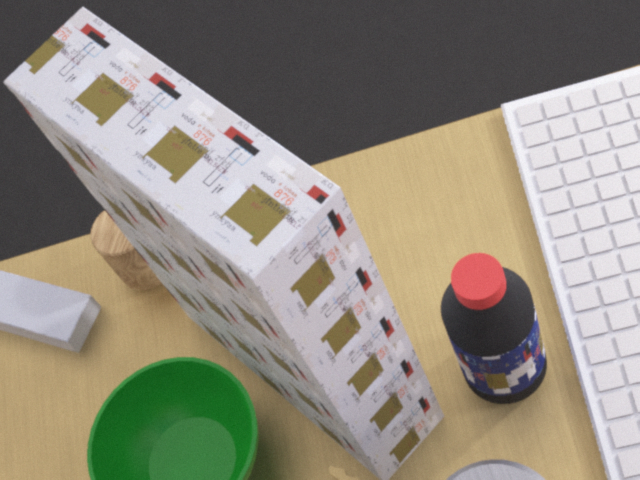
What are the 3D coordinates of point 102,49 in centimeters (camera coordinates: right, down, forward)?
(-11.2, -9.8, 64.0)

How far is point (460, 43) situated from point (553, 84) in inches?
6.98

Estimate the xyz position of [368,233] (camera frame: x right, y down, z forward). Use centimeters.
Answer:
(3.5, -0.5, 88.8)

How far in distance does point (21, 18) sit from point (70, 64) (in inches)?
68.57

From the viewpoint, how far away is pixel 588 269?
2.664ft

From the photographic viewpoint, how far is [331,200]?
56.3 centimetres

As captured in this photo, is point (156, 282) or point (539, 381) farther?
point (156, 282)

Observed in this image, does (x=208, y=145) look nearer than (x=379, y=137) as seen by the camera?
Yes

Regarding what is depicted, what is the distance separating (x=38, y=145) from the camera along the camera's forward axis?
84.16 inches

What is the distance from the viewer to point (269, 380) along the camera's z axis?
2.697ft

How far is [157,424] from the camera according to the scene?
0.84 m

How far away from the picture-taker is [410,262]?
86.8cm

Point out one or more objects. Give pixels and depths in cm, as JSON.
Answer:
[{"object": "box", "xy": [235, 236], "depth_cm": 56.3}]

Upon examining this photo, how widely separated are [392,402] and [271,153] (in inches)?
8.47

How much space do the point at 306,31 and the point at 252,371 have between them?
1.33 metres

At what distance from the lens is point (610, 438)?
75.7 cm

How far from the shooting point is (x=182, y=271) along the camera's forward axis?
2.336ft

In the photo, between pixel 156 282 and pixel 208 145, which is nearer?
pixel 208 145
